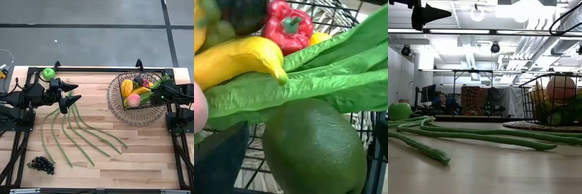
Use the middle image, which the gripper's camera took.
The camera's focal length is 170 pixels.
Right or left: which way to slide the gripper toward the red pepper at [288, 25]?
Left
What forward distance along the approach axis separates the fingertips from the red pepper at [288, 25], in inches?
5 in
